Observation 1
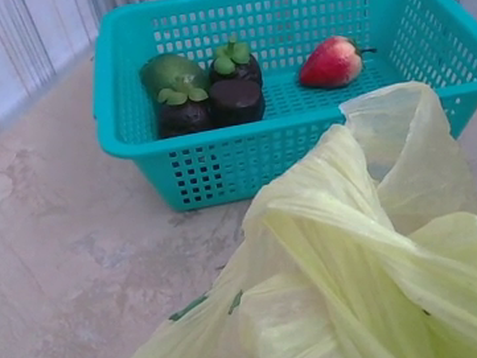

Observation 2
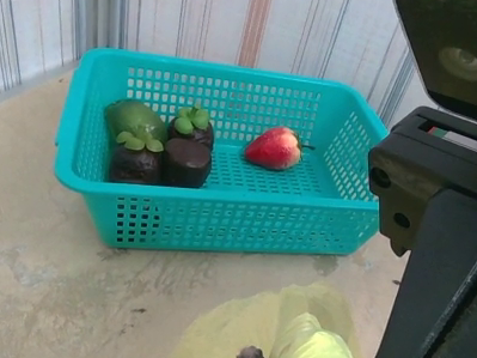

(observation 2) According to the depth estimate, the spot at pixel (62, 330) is 39.2 cm from the camera.
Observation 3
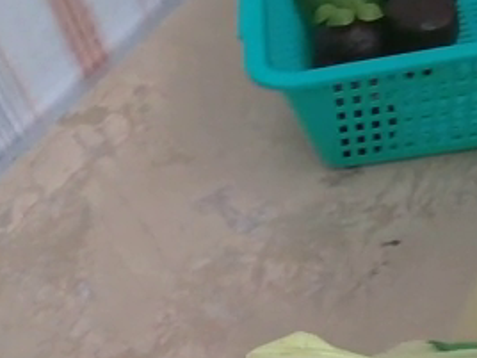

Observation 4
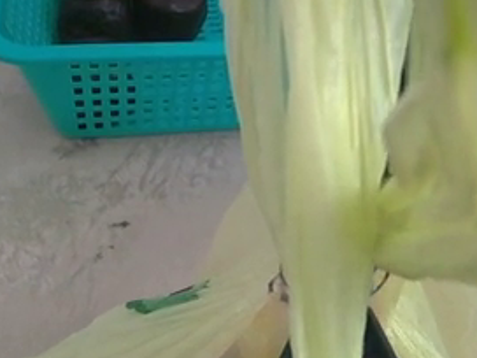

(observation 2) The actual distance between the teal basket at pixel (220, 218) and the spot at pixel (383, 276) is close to 21.1 cm.
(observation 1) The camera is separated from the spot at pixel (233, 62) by 56.8 cm.
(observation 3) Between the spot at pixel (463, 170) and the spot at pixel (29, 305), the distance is 31.1 cm.
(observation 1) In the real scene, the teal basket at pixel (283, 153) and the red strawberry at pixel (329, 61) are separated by 19.4 cm, point to point.
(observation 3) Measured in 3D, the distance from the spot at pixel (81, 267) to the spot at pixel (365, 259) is 19.8 cm.
